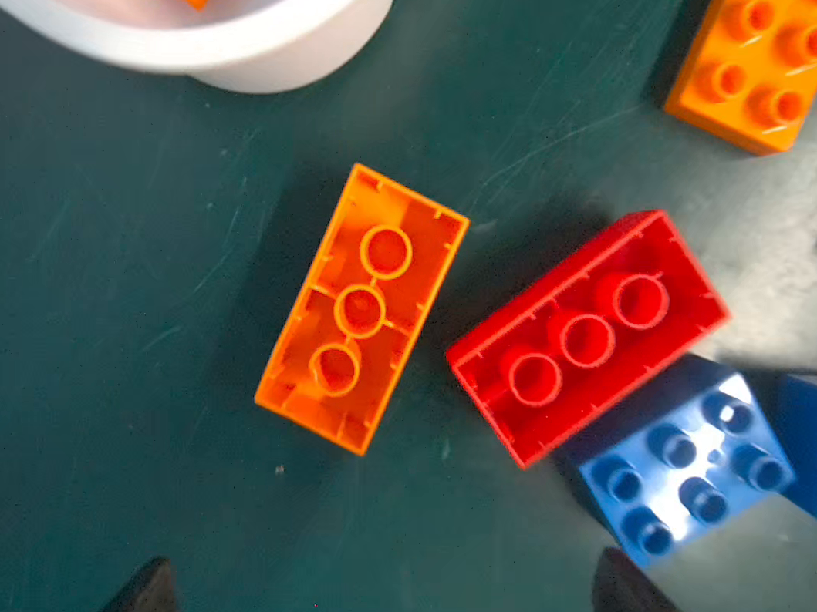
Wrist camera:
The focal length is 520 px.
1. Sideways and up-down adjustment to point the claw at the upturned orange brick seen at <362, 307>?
Roughly 0.4cm left and 1.8cm up.
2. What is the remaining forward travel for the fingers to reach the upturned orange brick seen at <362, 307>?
Looks like 5.8cm.
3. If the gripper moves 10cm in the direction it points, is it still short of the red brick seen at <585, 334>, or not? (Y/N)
N
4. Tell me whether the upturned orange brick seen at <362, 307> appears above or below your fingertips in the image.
In the image, the upturned orange brick seen at <362, 307> is above the fingertips.
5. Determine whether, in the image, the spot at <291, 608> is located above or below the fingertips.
The spot at <291, 608> appears below the fingertips in the image.
